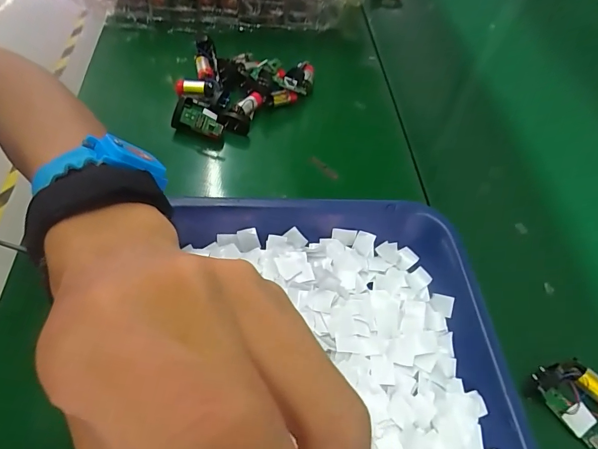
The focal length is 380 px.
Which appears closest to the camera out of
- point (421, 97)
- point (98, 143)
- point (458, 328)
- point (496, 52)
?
point (98, 143)

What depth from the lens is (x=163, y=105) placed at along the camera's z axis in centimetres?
54.5

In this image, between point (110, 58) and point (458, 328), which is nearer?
point (458, 328)

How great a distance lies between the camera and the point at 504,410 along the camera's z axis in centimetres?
23.4

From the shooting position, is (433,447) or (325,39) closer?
(433,447)

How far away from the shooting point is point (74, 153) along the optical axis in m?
0.186

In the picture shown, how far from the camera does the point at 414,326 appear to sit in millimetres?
274

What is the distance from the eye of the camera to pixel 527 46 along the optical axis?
1.019 meters

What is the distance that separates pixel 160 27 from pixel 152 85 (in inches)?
3.30

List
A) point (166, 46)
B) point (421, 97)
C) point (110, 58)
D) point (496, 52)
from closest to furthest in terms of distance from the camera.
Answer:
1. point (166, 46)
2. point (110, 58)
3. point (496, 52)
4. point (421, 97)

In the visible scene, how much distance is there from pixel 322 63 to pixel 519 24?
2.440 feet

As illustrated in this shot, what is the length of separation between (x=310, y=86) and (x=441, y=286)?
10.51 inches

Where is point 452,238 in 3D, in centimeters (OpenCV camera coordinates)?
(12.1, 1.1, 30.3)

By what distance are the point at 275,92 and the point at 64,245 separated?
297 mm

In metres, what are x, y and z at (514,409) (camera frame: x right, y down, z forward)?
(0.131, 0.112, 0.233)

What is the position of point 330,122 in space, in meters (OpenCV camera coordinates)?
(0.051, -0.165, 0.621)

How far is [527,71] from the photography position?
3.508 ft

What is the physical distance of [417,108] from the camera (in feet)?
3.854

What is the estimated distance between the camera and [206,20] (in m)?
0.461

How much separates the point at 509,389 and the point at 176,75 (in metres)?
0.478

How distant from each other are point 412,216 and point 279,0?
315mm

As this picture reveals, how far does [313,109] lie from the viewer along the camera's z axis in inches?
23.47

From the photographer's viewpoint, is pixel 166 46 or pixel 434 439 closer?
pixel 434 439
